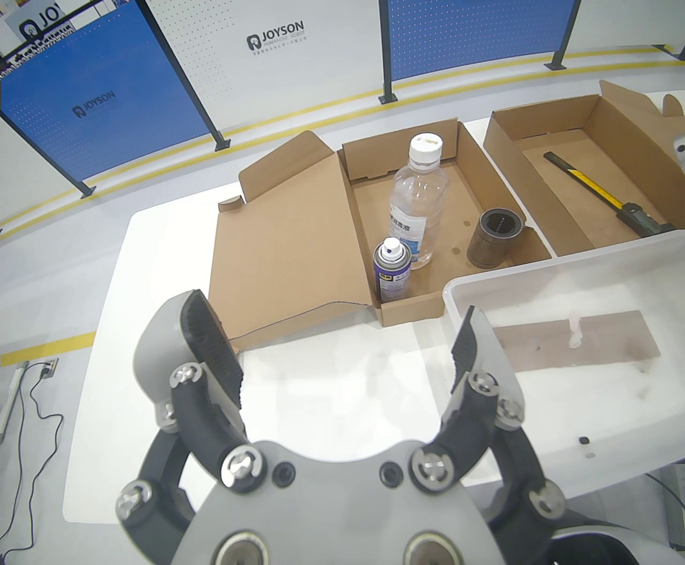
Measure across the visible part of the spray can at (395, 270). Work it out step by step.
True span ≈ 4.1 cm
Opposite edges: (374, 270), (410, 270)
Span in pixels = 410 - 374 = 36 px
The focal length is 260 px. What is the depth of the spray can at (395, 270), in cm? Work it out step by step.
Distance from the camera = focal length × true span / span in pixels = 260 × 4.1 / 36 = 29.6 cm
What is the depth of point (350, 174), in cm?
47.4
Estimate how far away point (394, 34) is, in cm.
176.8
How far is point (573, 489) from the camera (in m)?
0.237
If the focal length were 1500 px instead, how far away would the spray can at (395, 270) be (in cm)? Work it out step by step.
Distance from the camera = focal length × true span / span in pixels = 1500 × 4.1 / 36 = 170.8 cm
